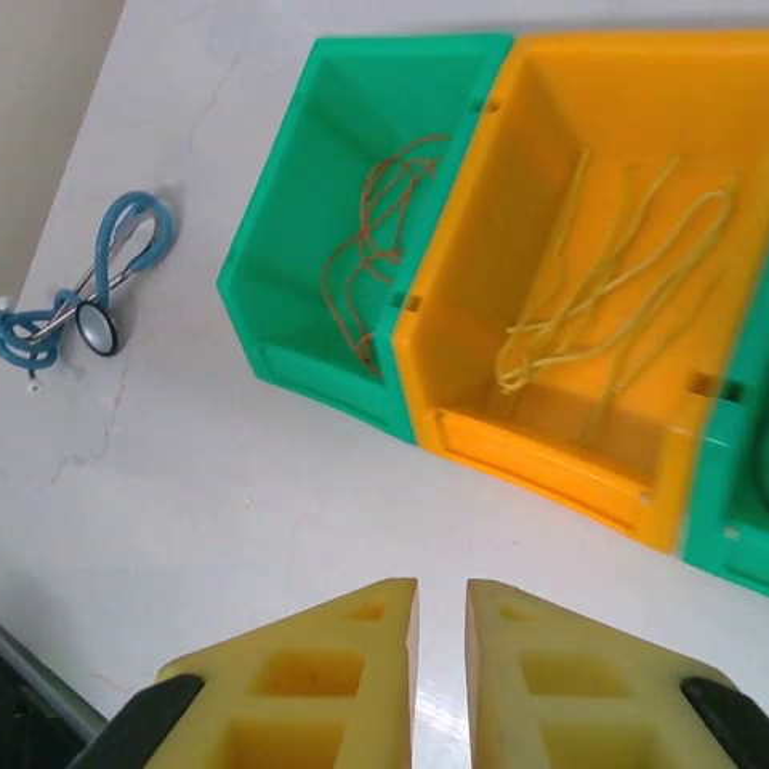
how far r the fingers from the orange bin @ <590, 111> 9.8in
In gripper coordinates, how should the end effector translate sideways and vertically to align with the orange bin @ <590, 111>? 2.6in right and 2.2in up
